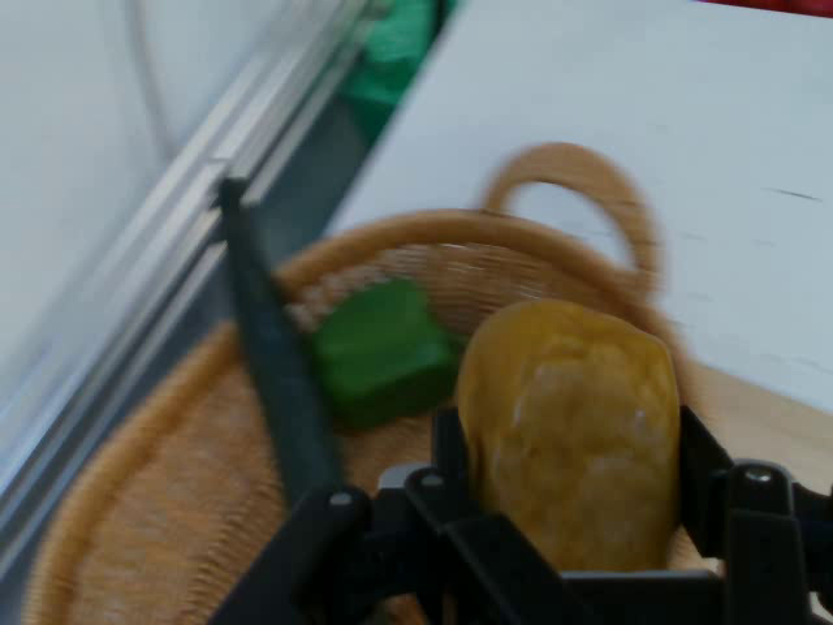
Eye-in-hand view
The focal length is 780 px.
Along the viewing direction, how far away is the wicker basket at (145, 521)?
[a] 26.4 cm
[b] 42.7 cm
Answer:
[b]
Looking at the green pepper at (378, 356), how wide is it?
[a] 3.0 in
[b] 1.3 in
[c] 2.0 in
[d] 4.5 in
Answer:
[a]
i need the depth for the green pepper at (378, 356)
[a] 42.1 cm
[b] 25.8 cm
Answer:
[a]
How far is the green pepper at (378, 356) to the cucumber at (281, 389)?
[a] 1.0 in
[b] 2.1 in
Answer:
[b]
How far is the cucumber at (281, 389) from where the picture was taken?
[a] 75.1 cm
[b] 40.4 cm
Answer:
[b]
